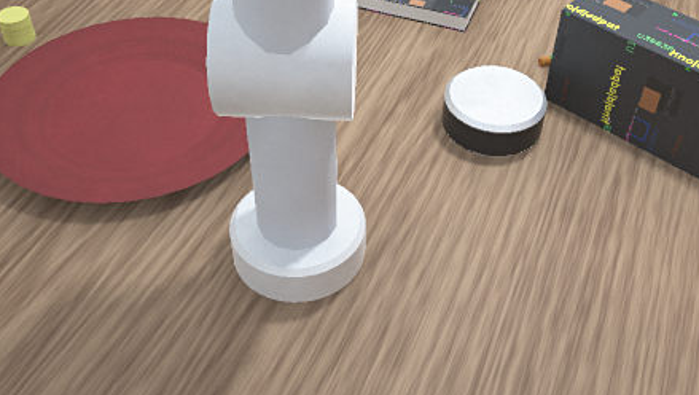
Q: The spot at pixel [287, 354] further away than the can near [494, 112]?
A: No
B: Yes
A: A
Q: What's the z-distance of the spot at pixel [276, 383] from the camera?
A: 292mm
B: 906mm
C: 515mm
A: C
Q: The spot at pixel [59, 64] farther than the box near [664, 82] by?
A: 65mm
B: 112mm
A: B
